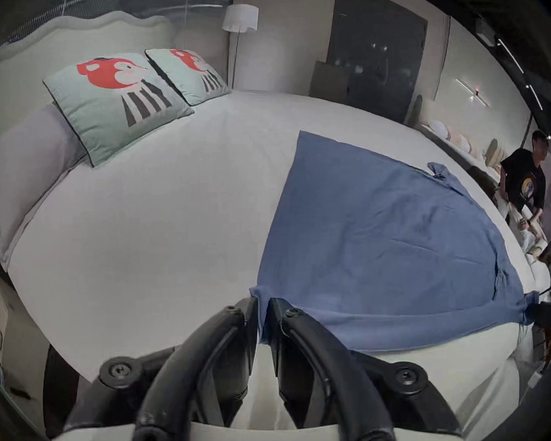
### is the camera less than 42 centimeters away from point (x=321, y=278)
Yes

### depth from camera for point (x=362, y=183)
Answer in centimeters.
31 centimeters

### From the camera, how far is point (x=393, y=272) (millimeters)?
192 millimeters

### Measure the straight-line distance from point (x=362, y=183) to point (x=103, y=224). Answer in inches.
17 inches

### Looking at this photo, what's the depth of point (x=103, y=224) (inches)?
7 inches

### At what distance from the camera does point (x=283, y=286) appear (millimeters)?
170 millimeters

